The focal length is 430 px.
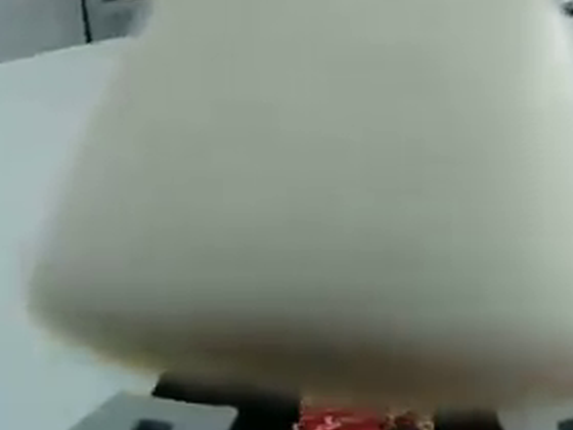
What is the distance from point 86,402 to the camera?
177 millimetres

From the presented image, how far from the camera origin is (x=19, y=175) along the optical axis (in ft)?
1.13

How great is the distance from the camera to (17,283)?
0.24 metres

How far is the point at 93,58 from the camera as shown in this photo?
66.5 centimetres

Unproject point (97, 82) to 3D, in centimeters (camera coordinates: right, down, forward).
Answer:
(-27.4, -16.8, 55.2)

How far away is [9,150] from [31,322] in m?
0.26

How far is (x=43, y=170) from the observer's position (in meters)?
0.35

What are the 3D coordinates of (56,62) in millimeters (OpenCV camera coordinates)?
(-420, -237, 657)

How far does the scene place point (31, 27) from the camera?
1.90 m

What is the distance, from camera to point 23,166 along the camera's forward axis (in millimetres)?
358

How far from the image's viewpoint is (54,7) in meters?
1.91

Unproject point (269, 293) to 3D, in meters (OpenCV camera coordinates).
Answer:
(-0.003, 0.011, 0.059)

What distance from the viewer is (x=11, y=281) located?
23.8 centimetres

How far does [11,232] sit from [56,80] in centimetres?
38.2
